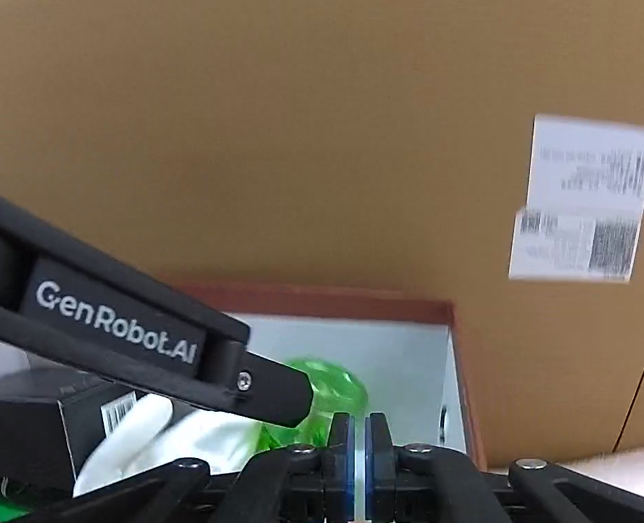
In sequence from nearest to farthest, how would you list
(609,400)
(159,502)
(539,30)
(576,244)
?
(159,502) → (539,30) → (576,244) → (609,400)

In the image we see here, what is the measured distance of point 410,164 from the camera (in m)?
0.254

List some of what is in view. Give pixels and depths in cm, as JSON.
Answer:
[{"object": "carton", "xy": [23, 427], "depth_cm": 20.5}]

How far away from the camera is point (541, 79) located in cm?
23.2

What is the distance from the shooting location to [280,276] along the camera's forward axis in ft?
0.919

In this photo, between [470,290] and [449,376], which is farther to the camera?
[470,290]

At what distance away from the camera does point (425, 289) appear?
0.277 m

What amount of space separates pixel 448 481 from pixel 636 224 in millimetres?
241

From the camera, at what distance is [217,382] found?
99 mm

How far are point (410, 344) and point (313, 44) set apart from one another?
159mm

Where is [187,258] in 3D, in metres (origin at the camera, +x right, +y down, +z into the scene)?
(-0.075, -0.003, 0.281)

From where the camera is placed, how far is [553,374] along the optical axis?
29.2 cm

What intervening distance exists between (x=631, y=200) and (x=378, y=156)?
14.4 centimetres

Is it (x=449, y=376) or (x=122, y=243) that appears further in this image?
(x=122, y=243)

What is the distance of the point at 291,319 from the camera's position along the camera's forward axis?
10.71 inches

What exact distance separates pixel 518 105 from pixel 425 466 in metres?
0.203

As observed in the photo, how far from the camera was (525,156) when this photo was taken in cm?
24.7

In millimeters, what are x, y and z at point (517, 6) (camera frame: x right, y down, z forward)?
(93, -127, 220)
